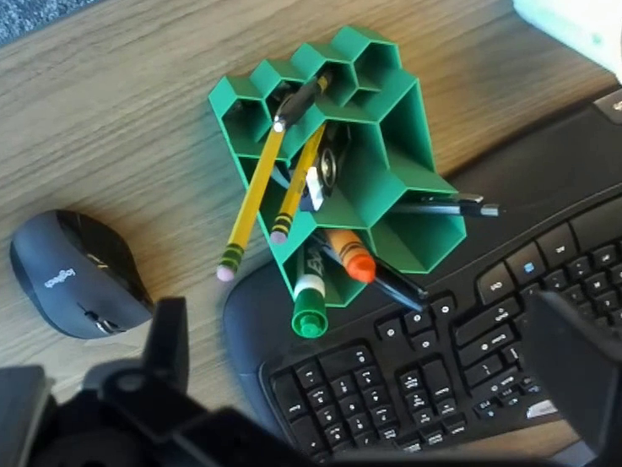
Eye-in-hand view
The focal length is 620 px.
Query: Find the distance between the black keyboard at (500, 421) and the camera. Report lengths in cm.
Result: 50.1 centimeters
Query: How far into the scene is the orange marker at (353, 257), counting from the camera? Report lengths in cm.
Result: 31.5 centimeters
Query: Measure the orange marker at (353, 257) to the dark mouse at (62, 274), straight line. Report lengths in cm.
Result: 17.8 centimeters
